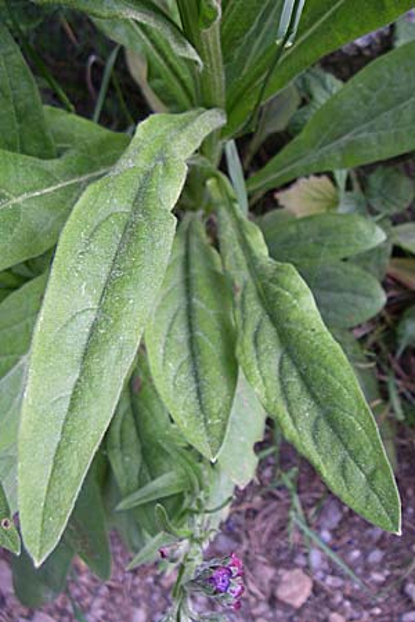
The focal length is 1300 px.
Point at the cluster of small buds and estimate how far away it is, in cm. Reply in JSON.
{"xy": [222, 581], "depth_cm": 49.5}
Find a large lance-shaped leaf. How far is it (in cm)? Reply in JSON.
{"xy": [98, 318], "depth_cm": 44.7}
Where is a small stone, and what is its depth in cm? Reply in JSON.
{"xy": [293, 588], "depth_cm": 69.8}
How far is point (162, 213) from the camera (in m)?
0.472
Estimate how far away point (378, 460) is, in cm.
47.2
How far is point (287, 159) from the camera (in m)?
0.630
